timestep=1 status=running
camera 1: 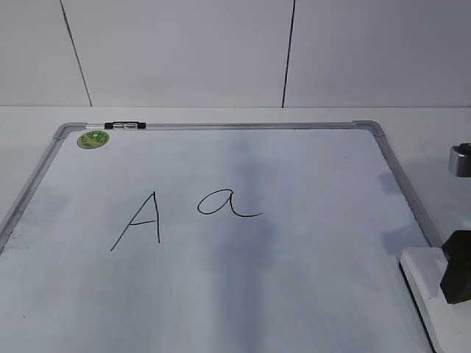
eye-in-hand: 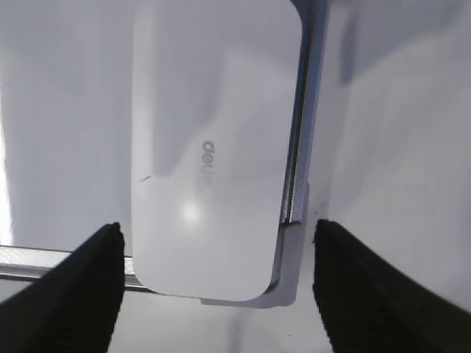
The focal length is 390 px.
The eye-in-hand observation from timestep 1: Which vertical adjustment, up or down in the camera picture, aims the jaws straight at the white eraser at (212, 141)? up
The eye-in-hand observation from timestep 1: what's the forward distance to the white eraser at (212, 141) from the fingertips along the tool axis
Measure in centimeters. 4.0 centimetres
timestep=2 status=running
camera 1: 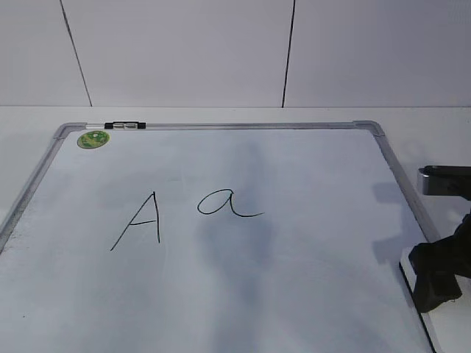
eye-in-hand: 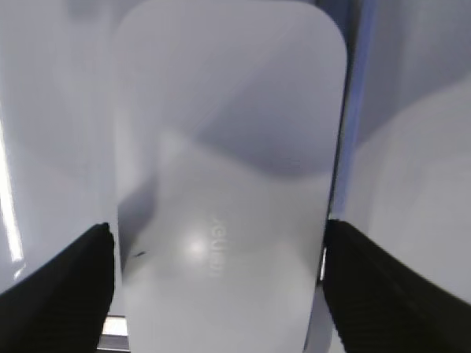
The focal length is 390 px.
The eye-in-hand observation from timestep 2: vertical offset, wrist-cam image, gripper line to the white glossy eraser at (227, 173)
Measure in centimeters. up 2.6 centimetres
